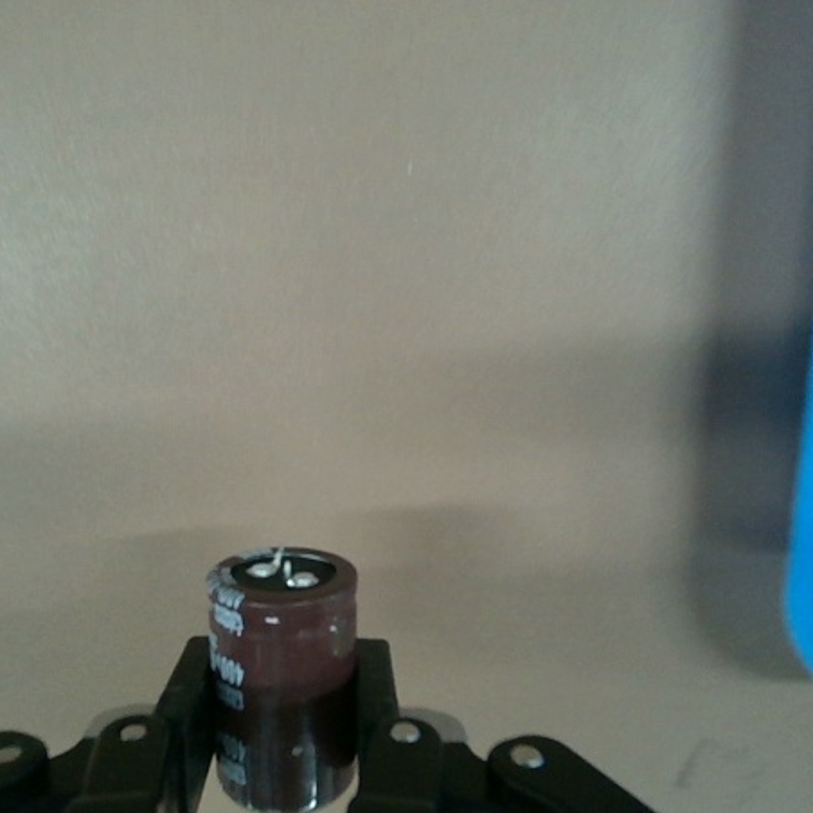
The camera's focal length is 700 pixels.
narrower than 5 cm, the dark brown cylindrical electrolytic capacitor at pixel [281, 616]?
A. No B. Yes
B. Yes
